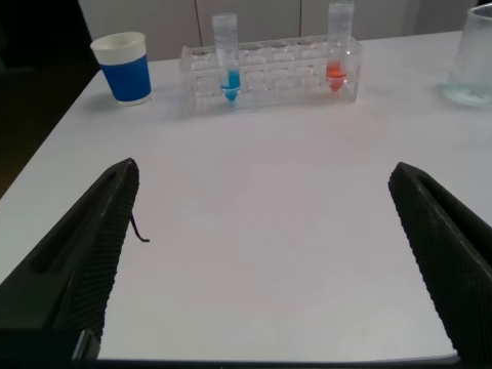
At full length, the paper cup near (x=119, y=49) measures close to 104 millimetres.
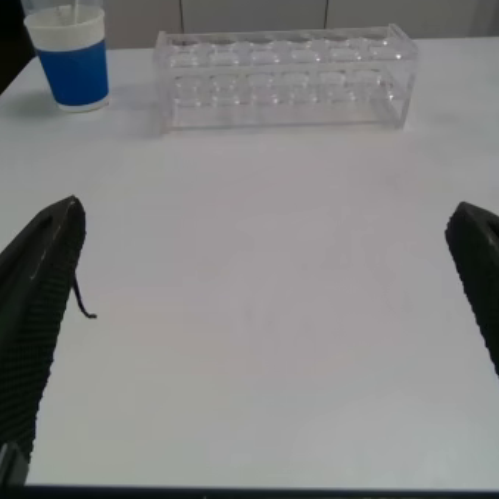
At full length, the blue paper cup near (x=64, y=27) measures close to 100 millimetres.
